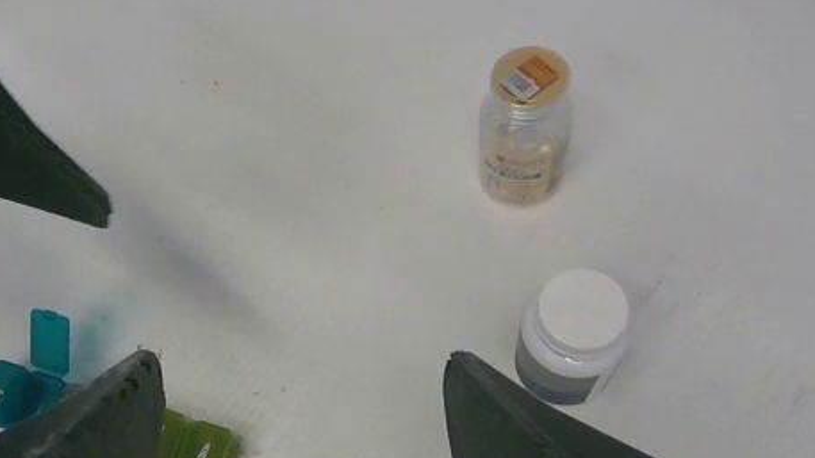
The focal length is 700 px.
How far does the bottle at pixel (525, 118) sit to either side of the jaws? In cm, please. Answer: right by 11.1
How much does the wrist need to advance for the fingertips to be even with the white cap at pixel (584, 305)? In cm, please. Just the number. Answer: 10.8
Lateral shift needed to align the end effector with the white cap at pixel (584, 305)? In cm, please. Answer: right by 12.3
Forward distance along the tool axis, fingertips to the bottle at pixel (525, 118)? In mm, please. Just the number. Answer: 212
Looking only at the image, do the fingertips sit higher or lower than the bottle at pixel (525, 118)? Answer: lower
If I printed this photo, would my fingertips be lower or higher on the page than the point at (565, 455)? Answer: higher
